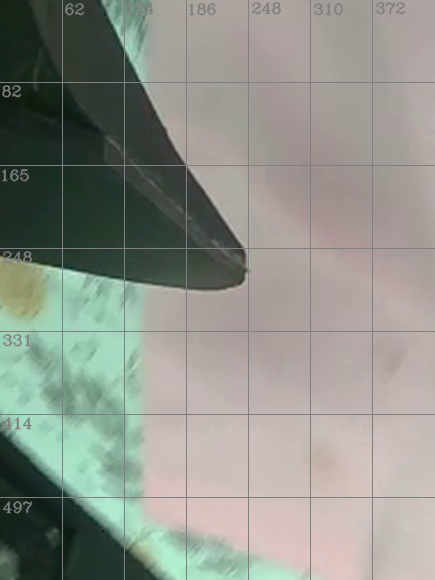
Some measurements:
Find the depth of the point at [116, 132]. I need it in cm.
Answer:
9.6 cm.
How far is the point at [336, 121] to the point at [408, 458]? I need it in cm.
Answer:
8.9 cm.
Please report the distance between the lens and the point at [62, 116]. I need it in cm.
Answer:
8.3 cm.
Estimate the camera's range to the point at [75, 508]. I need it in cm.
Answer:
32.6 cm.
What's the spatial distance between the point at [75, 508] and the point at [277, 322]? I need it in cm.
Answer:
12.6 cm.
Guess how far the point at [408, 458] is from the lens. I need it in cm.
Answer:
23.3 cm.
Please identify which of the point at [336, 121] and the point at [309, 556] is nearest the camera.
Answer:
The point at [336, 121].
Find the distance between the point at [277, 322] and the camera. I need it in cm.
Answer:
24.8 cm.
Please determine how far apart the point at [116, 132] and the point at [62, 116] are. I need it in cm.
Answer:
1.4 cm.
